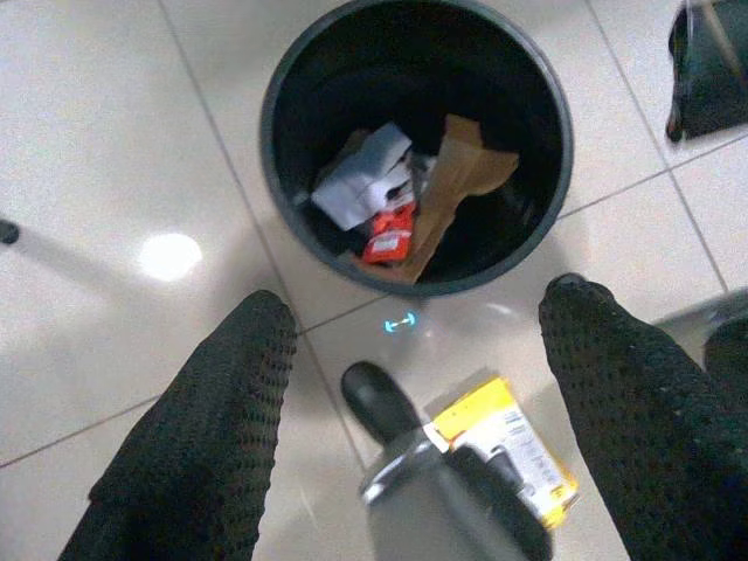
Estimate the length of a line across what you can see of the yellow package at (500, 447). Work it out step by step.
Actual size ≈ 20.5 cm
Edge pixels: (464, 395), (556, 526)
Size in the image = √((556 − 464)² + (526 − 395)²) = 160 px
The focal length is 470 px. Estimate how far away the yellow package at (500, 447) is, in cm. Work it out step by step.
Distance = focal length × actual size ÷ size in the image = 470 × 20.5 ÷ 160 = 60.2 cm
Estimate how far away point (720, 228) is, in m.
0.672
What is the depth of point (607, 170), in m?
0.661
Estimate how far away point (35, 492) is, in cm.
57.3
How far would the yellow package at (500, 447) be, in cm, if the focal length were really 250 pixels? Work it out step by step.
Distance = focal length × actual size ÷ size in the image = 250 × 20.5 ÷ 160 = 32.0 cm
